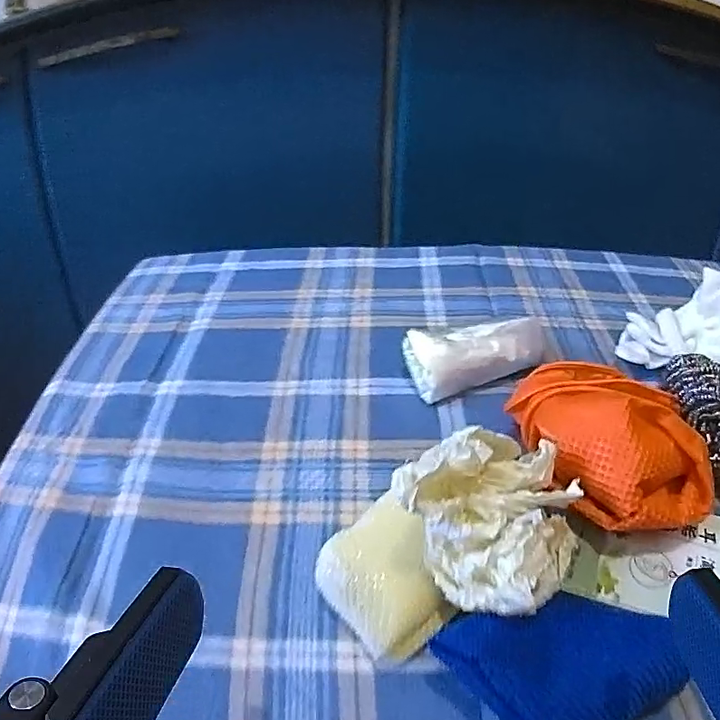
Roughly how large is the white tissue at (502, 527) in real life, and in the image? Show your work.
True size ≈ 6.1 cm
Endpoints: (447, 438), (547, 600)
Size in the image = √((547 - 447)² + (600 - 438)²) = 190 px
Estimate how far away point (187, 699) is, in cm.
16.2
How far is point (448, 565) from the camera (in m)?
0.174
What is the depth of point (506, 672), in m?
0.147
